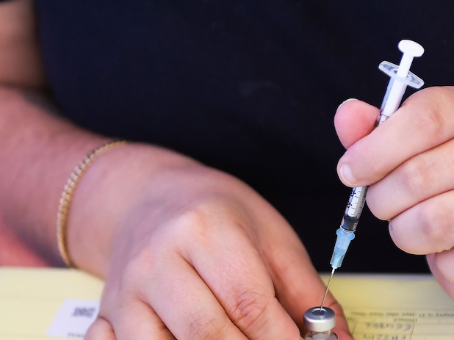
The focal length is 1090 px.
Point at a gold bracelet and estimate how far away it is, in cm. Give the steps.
Pixel: (70, 197)
Edge pixels: (61, 257), (101, 145)
Size in the image = √((101 − 61)² + (257 − 145)²) = 119 px
True size ≈ 6.7 cm
Distance from the camera = focal length × true size ÷ size in the image = 1090 × 6.7 ÷ 119 = 61.4 cm
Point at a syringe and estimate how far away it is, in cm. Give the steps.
Pixel: (384, 114)
Edge pixels: (322, 302), (413, 42)
Size in the image = √((413 − 322)² + (302 − 42)²) = 275 px
True size ≈ 11.6 cm
Distance from the camera = focal length × true size ÷ size in the image = 1090 × 11.6 ÷ 275 = 46.0 cm
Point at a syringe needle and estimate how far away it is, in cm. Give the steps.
Pixel: (328, 288)
Edge pixels: (320, 308), (333, 268)
Size in the image = √((333 − 320)² + (308 − 268)²) = 42 px
True size ≈ 2.1 cm
Distance from the camera = focal length × true size ÷ size in the image = 1090 × 2.1 ÷ 42 = 54.5 cm
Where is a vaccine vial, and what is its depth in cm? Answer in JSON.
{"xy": [324, 339], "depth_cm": 50.0}
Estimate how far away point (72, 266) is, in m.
0.624
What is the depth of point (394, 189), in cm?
46.5
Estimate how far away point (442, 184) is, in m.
0.463
